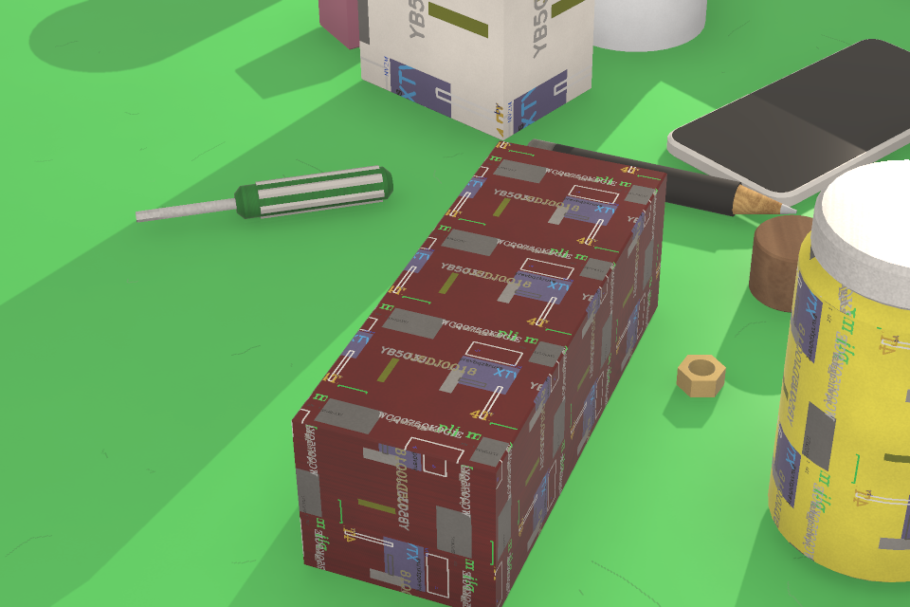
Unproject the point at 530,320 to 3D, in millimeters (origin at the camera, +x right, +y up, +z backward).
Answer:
(26, -6, -583)

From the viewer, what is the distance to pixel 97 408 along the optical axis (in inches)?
25.59

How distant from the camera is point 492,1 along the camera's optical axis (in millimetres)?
770

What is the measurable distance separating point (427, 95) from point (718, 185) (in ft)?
0.531

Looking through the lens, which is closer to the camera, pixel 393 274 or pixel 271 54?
pixel 393 274

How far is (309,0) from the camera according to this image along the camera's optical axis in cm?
93.4

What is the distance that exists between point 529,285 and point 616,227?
0.050m

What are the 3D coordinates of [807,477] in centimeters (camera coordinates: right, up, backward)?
(11.5, -5.7, -55.6)

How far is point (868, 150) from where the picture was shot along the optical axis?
782 mm

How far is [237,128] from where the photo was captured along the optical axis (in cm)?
82.1

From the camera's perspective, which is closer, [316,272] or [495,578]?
[495,578]

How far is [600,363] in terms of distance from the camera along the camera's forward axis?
622mm

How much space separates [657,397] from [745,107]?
218mm

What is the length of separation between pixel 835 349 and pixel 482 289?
0.436 ft

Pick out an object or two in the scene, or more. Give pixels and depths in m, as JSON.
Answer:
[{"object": "phone", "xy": [806, 124], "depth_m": 0.801}, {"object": "nut", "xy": [700, 376], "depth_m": 0.648}]

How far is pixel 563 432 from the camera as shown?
591 mm

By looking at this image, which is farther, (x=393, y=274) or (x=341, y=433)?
(x=393, y=274)

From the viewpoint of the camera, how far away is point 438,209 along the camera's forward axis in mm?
761
